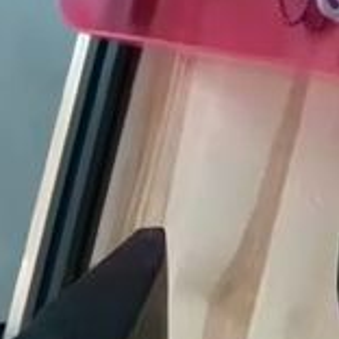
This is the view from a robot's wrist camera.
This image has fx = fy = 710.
Query: please estimate depth for point column 120, row 192
Use centimetres.
Result: 35.7cm
Query: So how far away from us is point column 96, row 313 in this picture (centimetres)?
Result: 7.7cm
Query: How far into the scene is point column 188, row 59, counting from the camera (centimetres)?
Result: 34.6cm
